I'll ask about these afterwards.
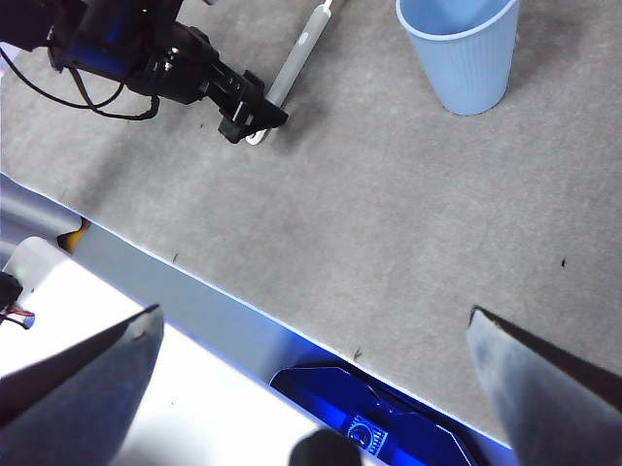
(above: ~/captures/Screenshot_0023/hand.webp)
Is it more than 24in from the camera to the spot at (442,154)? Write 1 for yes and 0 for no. 0
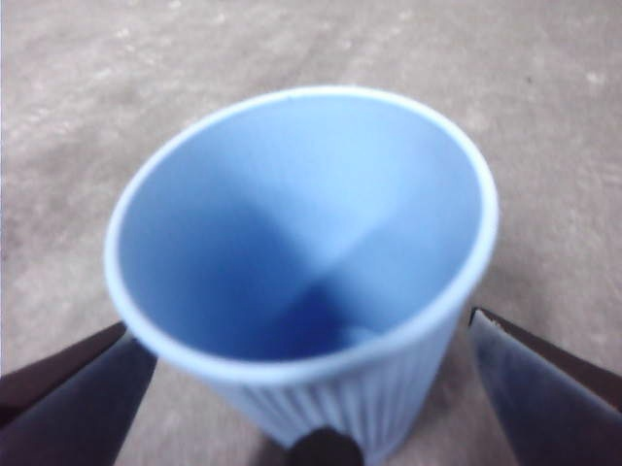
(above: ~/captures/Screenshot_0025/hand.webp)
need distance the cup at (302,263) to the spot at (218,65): Looks like 10.9in.
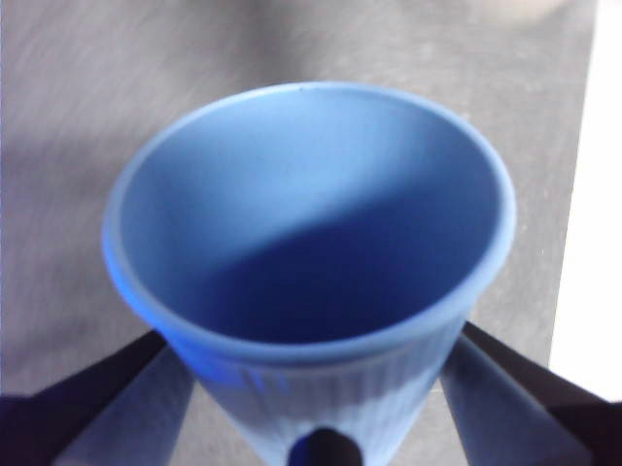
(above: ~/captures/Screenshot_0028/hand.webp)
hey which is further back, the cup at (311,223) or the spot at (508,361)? The cup at (311,223) is farther.
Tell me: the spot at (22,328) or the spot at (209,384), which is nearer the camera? The spot at (209,384), I think.
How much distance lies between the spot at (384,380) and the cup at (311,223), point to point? roughly 2.6in
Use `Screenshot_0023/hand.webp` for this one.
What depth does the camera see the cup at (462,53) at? Around 11.5in.
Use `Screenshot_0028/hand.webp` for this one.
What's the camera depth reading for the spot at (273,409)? The camera is 2.9in from the spot at (273,409).
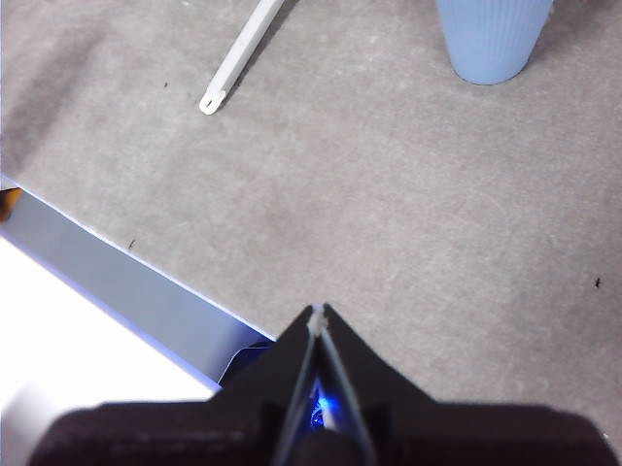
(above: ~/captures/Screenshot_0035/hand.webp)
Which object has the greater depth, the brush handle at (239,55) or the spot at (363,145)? The brush handle at (239,55), I'd say.
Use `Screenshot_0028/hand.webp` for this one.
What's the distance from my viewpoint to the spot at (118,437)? Depth: 3.3in.
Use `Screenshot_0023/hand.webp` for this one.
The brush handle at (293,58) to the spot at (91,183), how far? Somewhere around 11.7in.
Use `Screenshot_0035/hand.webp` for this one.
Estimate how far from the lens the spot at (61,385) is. It's 14.2in away.
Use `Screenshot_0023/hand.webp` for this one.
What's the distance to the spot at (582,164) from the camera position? Close to 12.7in.
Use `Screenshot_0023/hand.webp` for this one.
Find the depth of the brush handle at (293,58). Roughly 17.9in from the viewpoint.
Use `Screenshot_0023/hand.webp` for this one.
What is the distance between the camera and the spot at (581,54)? About 13.9in.
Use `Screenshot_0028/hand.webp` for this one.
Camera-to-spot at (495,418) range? It's 3.8in away.
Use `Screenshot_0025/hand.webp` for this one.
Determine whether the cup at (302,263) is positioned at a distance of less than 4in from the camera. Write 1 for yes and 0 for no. 0
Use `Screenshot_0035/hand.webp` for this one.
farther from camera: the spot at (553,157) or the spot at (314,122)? The spot at (314,122) is farther.
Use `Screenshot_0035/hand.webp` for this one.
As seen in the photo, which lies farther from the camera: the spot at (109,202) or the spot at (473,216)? the spot at (109,202)
